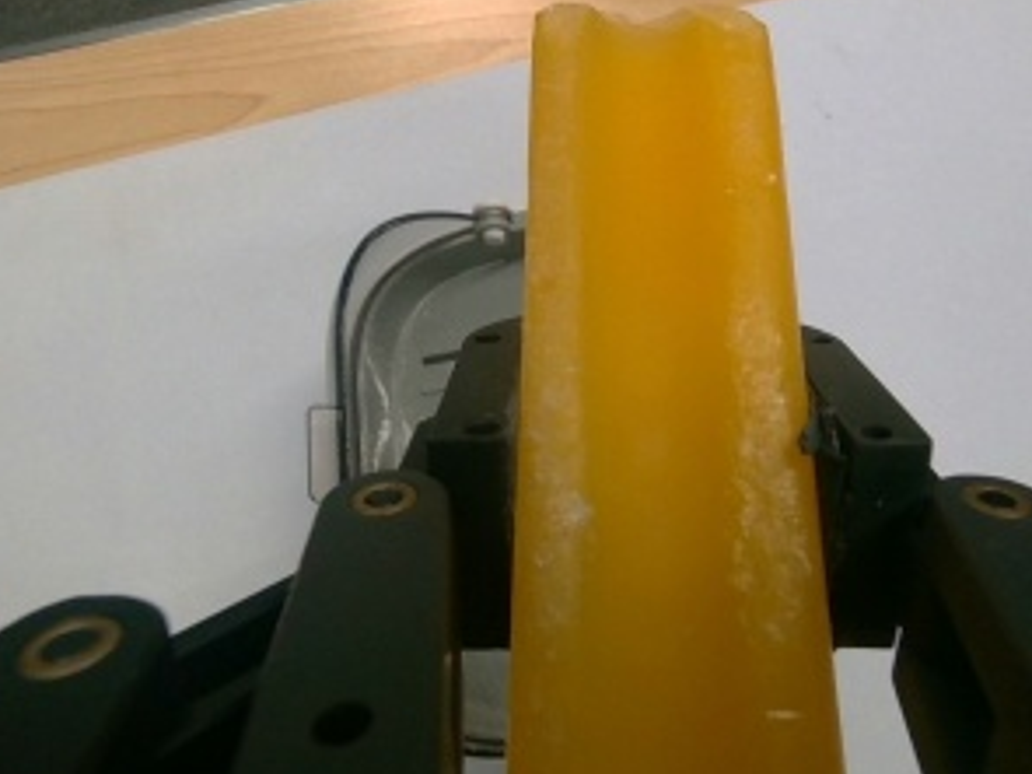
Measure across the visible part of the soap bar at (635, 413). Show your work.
Real size ≈ 3.1 cm
Opposite edges: (519, 413), (806, 413)
Size in pixels = 806 − 519 = 287 px
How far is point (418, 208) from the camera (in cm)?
24.1
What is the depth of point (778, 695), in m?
0.073
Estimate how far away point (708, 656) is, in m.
0.074
